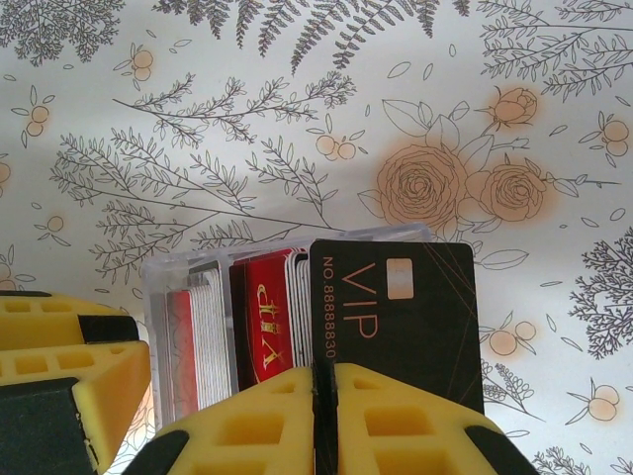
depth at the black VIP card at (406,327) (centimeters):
10.6
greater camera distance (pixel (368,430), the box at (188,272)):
box at (188,272)
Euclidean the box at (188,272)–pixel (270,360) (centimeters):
5.4
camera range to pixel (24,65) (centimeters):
20.2
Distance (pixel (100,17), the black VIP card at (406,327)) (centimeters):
21.9
